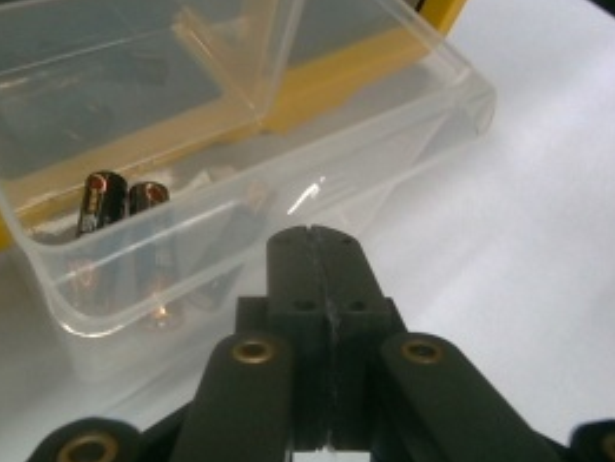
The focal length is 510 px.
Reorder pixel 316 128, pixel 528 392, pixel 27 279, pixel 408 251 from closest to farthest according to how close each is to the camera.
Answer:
pixel 27 279, pixel 528 392, pixel 408 251, pixel 316 128

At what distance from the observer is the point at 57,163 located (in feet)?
0.598

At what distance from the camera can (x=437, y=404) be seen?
0.063 m

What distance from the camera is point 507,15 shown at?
37.0cm

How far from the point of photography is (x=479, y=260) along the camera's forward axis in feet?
0.792

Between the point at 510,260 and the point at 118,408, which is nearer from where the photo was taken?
the point at 118,408

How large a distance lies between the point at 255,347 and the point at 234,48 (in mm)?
160

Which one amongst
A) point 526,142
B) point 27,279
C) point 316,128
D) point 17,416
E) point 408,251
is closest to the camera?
point 17,416

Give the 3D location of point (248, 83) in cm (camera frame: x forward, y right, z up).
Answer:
(22.1, -2.6, 6.4)

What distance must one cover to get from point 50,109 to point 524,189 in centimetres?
22.8

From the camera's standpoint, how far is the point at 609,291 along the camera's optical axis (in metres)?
0.251

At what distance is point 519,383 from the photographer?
0.212m

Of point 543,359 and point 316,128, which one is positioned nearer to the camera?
point 543,359

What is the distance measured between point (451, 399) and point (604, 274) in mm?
229

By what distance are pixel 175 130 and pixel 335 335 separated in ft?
0.505

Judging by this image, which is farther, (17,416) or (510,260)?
(510,260)

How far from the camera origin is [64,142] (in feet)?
0.586

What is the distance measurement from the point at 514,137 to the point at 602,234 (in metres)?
0.068

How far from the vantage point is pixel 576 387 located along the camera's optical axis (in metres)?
0.218

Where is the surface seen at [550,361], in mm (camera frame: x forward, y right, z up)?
(221, 100, -55)

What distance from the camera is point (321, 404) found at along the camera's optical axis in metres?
0.082

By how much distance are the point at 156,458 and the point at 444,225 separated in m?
0.207

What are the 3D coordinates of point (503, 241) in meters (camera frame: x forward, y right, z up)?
(0.252, 0.092, -0.005)
